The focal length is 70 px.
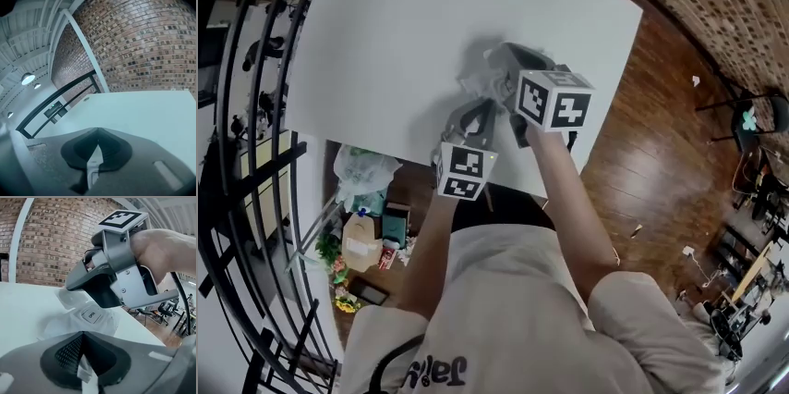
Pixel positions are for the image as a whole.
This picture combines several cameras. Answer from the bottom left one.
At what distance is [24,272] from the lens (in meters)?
0.700

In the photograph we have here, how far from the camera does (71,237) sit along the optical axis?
32.82 inches

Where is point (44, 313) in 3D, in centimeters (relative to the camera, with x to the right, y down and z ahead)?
(-17.8, 6.0, 20.6)

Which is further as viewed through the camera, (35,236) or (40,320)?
(35,236)

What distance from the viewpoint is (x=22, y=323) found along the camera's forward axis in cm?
13.7

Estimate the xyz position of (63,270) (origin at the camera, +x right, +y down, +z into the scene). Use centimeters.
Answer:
(-49.2, -37.1, 97.0)

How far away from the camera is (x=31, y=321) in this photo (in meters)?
0.157

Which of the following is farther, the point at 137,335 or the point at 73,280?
the point at 137,335

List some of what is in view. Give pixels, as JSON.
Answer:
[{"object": "white wet wipes pack", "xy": [74, 321]}]

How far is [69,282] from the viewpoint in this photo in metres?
0.144

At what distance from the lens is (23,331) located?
122mm

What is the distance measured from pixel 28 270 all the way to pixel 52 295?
2.905ft

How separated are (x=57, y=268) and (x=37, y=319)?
957 millimetres

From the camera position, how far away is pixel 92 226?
88.9 cm

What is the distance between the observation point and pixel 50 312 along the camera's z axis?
0.222 metres

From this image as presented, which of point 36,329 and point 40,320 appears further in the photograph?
point 40,320

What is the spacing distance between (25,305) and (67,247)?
0.995 meters

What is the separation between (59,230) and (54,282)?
75.1 cm
